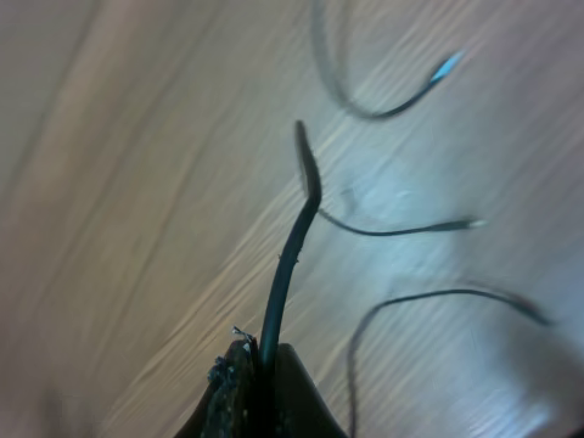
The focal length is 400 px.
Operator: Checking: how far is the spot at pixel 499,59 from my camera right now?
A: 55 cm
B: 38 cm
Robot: B
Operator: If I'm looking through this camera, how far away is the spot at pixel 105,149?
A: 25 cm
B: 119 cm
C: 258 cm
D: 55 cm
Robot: D
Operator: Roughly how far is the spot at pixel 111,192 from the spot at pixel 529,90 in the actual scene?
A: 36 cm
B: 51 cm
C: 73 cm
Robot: B
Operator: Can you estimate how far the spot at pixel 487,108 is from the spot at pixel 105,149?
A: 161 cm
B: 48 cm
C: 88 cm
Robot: B
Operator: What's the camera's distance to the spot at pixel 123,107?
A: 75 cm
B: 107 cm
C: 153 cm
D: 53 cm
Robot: D
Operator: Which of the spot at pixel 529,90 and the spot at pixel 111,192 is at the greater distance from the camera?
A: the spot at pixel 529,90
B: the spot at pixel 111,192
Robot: B
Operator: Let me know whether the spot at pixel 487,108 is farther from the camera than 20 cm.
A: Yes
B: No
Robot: A
